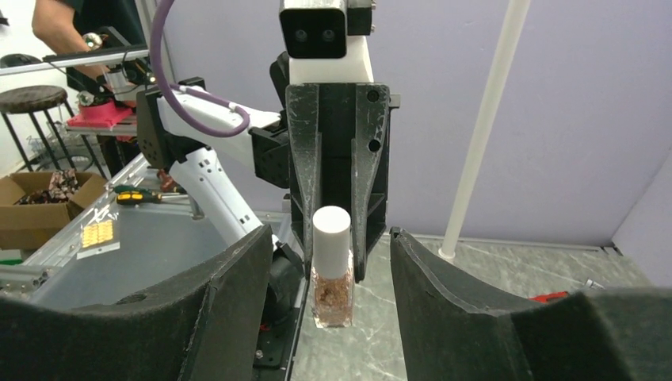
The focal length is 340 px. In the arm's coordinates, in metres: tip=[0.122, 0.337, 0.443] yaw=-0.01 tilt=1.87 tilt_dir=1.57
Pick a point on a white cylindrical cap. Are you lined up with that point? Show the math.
White cylindrical cap: pixel (330, 217)
Where the gripper would land if lowered vertically: (328, 232)
Offset right in the image ≈ 0.000 m
Offset up in the image ≈ -0.004 m
Image right, in the arm's axes = (cos(yaw), sin(yaw)) = (cos(-0.01), sin(-0.01)) = (1.000, -0.010)
Image up, in the arm's axes = (-sin(yaw), cos(yaw)) = (0.010, 1.000)
Move = offset right · image right + offset up · image up = 0.000 · (1.000, -0.010) + (-0.004) · (0.010, 1.000) = (0.000, -0.004) m
New position = tip + move = (0.122, 0.337) + (0.000, -0.004) = (0.122, 0.333) m
Length of the move = √(0.000² + (-0.004)²) = 0.004 m
Lined up (within 0.02 m)? 0.004 < 0.02, so yes
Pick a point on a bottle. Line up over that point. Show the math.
Bottle: pixel (332, 274)
Where the gripper would land if lowered vertically: (328, 232)
Offset right in the image ≈ 0.002 m
Offset up in the image ≈ -0.007 m
Image right, in the arm's axes = (cos(yaw), sin(yaw)) = (cos(-0.01), sin(-0.01)) = (1.000, -0.010)
Image up, in the arm's axes = (-sin(yaw), cos(yaw)) = (0.010, 1.000)
Move = offset right · image right + offset up · image up = 0.002 · (1.000, -0.010) + (-0.007) · (0.010, 1.000) = (0.002, -0.007) m
New position = tip + move = (0.122, 0.337) + (0.002, -0.007) = (0.124, 0.330) m
Length of the move = √(0.002² + (-0.007)²) = 0.007 m
Lined up before the move (within 0.02 m)? 0.007 < 0.02, so yes
